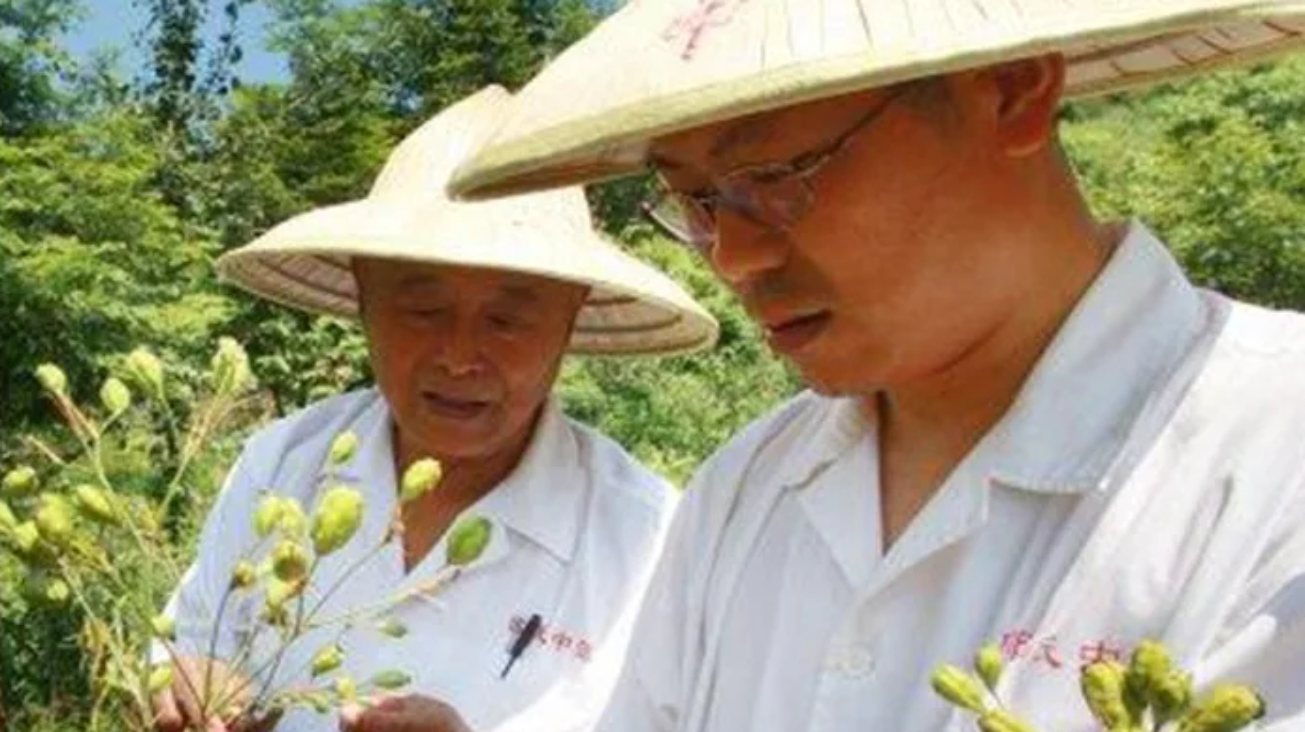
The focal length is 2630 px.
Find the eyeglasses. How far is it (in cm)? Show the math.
Position in the image: (752, 190)
Opposite edges: (660, 230), (897, 100)
Span in pixels = sqrt((897 - 660)^2 + (230 - 100)^2) = 270 px
Real span: about 14.1 cm
Depth = focal length * real span / span in pixels = 2630 * 14.1 / 270 = 137.3 cm
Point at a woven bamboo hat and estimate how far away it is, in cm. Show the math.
Position in the image: (471, 245)
Opposite edges: (219, 260), (708, 313)
Span in pixels = sqrt((708 - 219)^2 + (313 - 260)^2) = 492 px
Real span: about 39.9 cm
Depth = focal length * real span / span in pixels = 2630 * 39.9 / 492 = 213.3 cm
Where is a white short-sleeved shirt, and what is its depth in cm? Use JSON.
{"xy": [456, 661], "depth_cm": 199.9}
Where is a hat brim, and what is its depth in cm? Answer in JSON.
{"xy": [889, 34], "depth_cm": 129.8}
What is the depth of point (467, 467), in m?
2.092
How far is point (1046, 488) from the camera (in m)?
1.396
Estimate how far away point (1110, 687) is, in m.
1.078
